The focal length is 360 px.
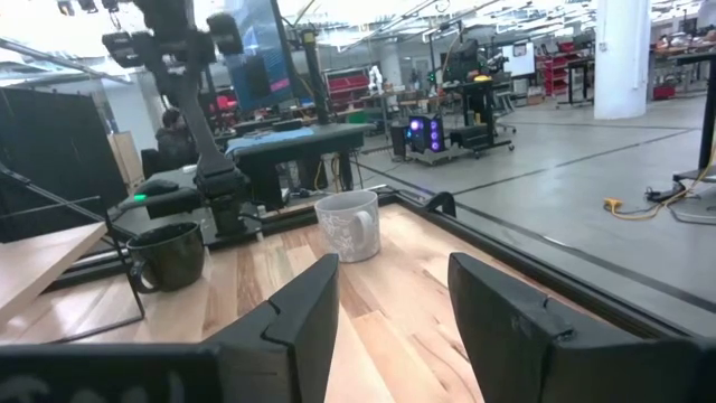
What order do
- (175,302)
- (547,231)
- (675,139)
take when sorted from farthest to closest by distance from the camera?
1. (675,139)
2. (547,231)
3. (175,302)

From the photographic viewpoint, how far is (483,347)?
8.3cm

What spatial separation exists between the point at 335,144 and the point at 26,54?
514.6 centimetres

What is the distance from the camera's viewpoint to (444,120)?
5029mm

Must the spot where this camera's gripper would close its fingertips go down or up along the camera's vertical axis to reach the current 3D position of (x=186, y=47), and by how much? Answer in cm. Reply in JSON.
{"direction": "up", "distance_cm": 24.9}

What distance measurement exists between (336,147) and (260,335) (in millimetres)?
1152

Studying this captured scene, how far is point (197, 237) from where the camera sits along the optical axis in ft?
1.969

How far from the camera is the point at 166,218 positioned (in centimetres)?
103.0

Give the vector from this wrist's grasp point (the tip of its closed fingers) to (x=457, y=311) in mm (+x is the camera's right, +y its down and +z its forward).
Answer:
(16, 11, -11)

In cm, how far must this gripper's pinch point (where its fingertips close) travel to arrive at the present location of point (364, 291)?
39.2

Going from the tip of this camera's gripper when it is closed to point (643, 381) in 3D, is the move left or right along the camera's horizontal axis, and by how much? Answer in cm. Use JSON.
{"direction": "right", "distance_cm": 2.2}

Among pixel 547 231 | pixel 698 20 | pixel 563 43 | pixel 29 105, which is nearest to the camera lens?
pixel 547 231

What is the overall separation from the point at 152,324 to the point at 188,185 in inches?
25.47

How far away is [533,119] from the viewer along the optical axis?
5686mm

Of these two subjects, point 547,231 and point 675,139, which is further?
point 675,139

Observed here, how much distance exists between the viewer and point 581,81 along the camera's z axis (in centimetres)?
564.6

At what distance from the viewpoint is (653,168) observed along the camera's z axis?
324.6cm

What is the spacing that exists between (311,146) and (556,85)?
5799 millimetres

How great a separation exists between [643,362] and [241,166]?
3.605ft

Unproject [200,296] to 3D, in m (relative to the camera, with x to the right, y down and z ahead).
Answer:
(-0.241, 0.141, 0.550)

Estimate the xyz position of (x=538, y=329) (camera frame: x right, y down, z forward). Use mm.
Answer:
(31, 22, 62)

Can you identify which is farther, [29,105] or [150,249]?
[29,105]

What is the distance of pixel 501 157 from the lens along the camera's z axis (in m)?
4.423

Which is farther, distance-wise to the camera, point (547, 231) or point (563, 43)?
point (563, 43)

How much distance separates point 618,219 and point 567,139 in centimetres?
257.9

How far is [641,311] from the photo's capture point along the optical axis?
0.346 meters

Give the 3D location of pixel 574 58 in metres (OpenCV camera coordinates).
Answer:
(3.240, -2.170, 5.405)
